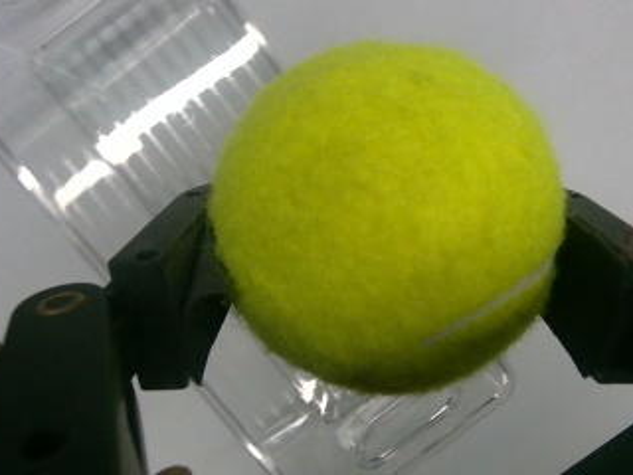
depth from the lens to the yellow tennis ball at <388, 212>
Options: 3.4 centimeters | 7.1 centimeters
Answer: 7.1 centimeters
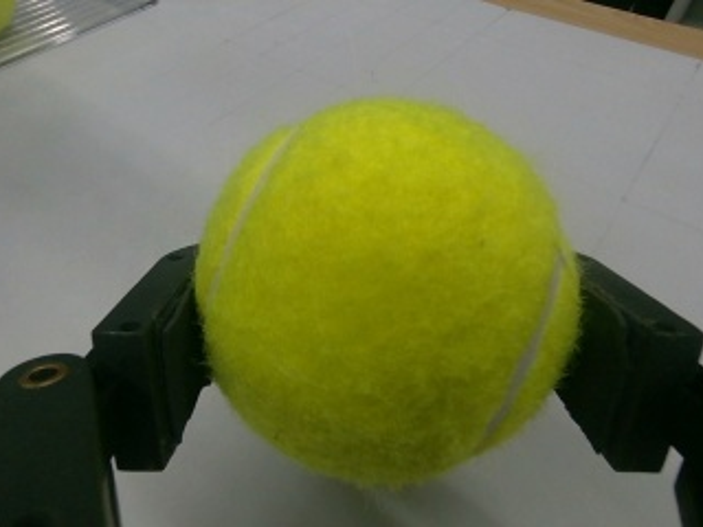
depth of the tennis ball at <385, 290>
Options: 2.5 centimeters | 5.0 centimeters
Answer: 5.0 centimeters
